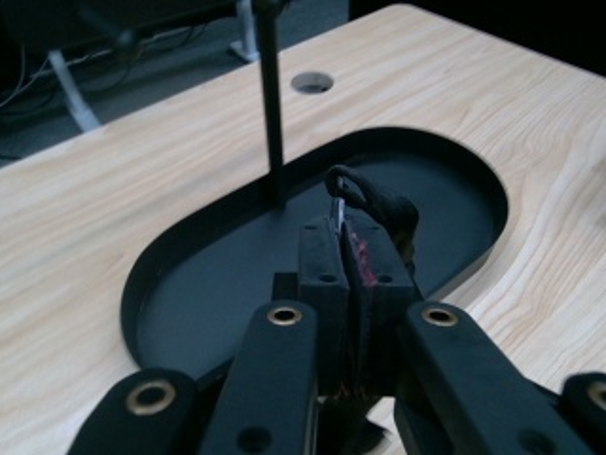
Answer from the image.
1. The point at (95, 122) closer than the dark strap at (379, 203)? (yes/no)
no
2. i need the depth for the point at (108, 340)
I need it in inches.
around 10.6 in
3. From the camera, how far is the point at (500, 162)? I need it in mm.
around 377 mm
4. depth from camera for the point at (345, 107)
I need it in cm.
around 43.9 cm
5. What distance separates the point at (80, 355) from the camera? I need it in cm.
around 26.3 cm
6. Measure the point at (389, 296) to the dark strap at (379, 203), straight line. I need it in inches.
around 2.1 in
